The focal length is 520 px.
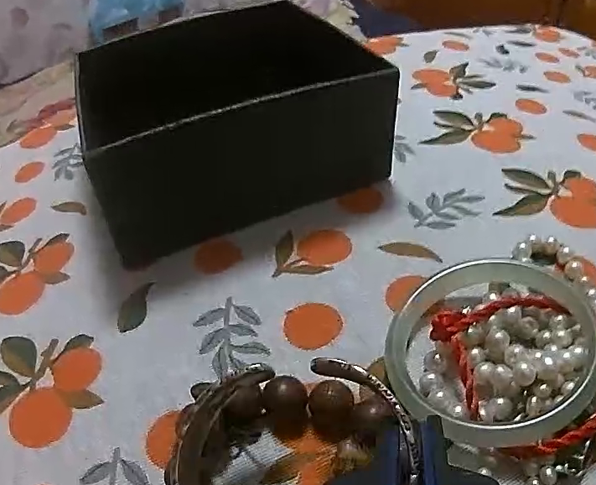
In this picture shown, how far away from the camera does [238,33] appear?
0.29m

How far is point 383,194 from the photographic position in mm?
232

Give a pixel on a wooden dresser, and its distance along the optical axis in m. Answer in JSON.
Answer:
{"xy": [579, 2], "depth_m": 1.192}

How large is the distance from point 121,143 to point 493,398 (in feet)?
0.49

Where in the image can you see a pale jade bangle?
(412, 320)

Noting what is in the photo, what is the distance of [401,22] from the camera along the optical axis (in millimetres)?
1273

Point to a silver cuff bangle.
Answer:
(198, 446)

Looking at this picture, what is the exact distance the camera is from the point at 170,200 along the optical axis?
0.20 metres

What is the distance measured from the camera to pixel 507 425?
12.6 centimetres

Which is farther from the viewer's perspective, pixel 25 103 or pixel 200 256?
pixel 25 103

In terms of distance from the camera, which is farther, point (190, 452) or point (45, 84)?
point (45, 84)

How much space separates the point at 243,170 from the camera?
20.2 cm

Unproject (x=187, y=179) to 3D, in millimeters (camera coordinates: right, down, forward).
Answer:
(-42, -24, 193)

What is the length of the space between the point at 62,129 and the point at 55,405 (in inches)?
8.00

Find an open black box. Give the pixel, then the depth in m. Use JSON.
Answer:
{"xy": [235, 127], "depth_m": 0.188}

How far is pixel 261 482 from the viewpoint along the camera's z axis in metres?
0.14

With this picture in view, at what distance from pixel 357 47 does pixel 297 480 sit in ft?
0.60

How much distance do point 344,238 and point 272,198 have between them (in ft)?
0.12

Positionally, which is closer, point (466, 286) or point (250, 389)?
point (250, 389)

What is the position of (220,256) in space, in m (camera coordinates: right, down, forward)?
(-0.032, 0.005, 0.209)

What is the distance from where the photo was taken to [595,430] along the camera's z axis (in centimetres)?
12.2
